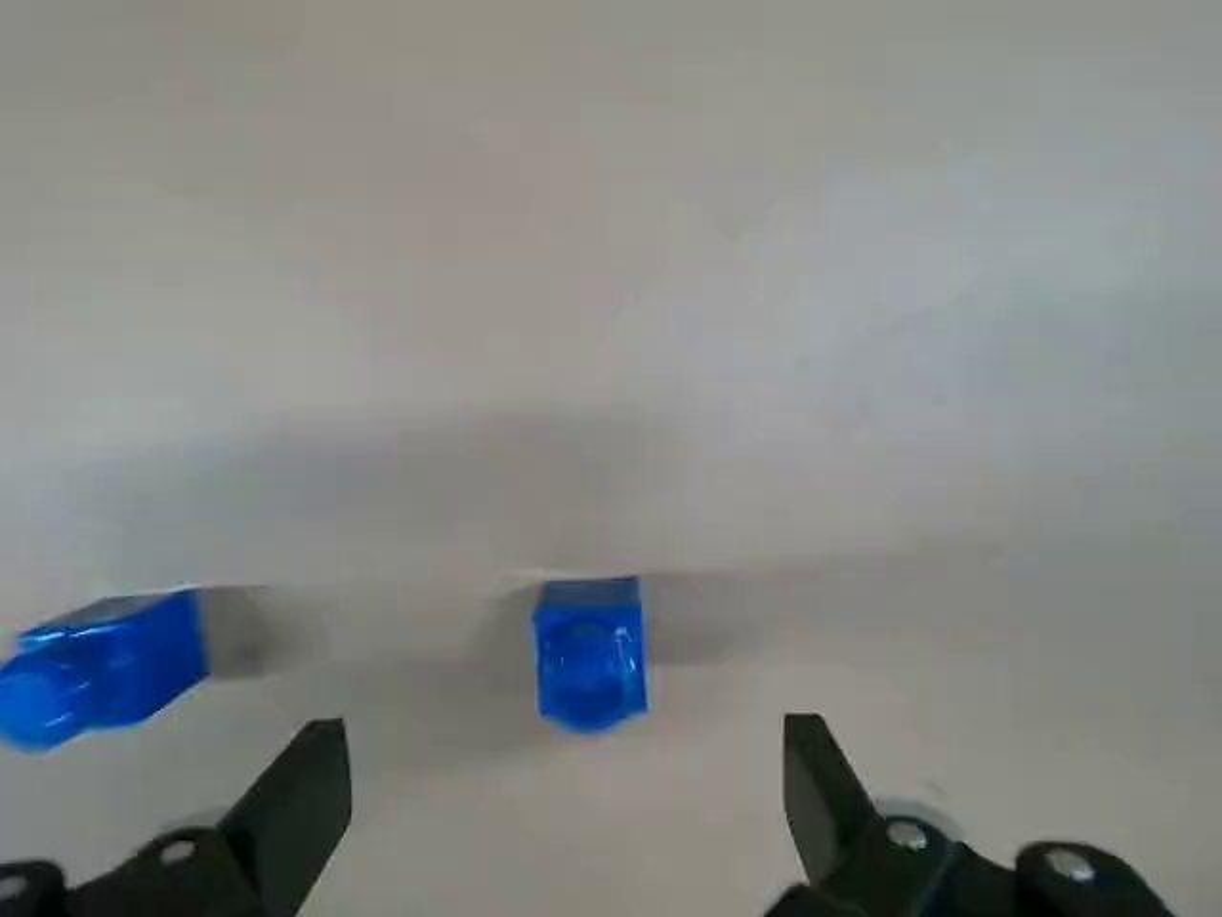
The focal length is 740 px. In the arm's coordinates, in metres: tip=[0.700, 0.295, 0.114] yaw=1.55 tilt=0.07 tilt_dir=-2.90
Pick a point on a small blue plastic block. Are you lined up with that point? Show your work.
Small blue plastic block: pixel (587, 619)
Where the gripper would land: (590, 632)
Error right in the picture ≈ -0.001 m
Error up in the picture ≈ 0.003 m
Picture right, in the arm's axes = (cos(yaw), sin(yaw)) = (cos(1.55), sin(1.55)) = (0.021, 1.000)
Picture up, in the arm's axes = (-sin(yaw), cos(yaw)) = (-1.000, 0.021)
Move = error right * picture right + error up * picture up = -0.001 * (0.021, 1.000) + 0.003 * (-1.000, 0.021) = (-0.003, -0.001) m
Goal = tip + move = (0.700, 0.295) + (-0.003, -0.001) = (0.697, 0.294) m
Length of the move = sqrt((-0.003)^2 + (-0.001)^2) = 0.003 m
Lined up (within 0.02 m)? 0.003 < 0.02, so yes
